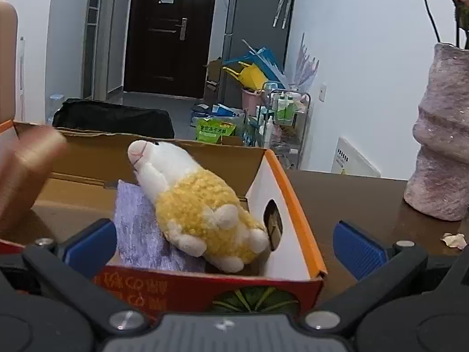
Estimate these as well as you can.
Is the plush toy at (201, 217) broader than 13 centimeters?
Nope.
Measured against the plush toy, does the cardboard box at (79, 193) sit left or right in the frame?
left
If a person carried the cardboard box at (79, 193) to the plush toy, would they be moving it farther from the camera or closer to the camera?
closer
